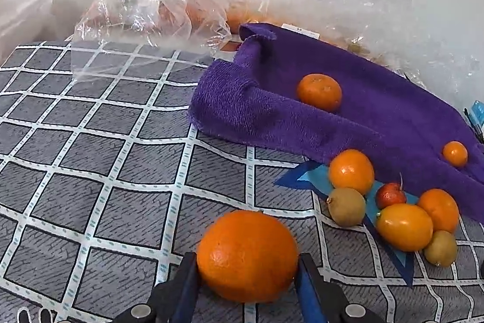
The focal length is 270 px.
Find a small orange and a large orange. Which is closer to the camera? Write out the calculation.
Small orange: at (350, 169), depth: about 16.5 cm
Large orange: at (248, 251), depth: about 10.1 cm
Compare the depths: 10.1 < 16.5
Closer to the camera: large orange
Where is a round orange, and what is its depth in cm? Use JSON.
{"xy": [442, 208], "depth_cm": 16.0}
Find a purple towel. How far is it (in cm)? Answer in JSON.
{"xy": [243, 101], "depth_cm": 16.6}
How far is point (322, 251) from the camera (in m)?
0.140
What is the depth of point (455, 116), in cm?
31.5
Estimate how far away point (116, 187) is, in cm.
14.1
